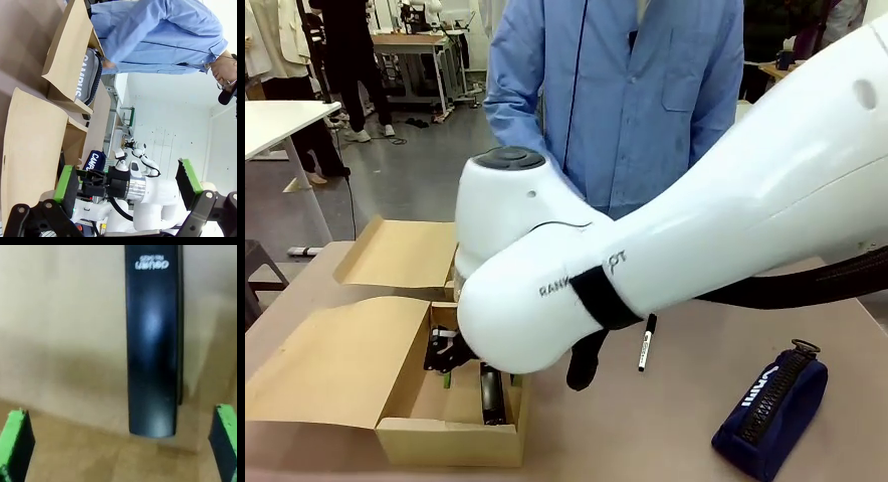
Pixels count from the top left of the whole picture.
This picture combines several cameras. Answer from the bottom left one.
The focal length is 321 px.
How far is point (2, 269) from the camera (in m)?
0.215
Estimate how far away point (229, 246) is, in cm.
17.6
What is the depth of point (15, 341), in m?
0.235
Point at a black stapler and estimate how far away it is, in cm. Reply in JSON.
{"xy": [154, 343], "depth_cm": 16.9}
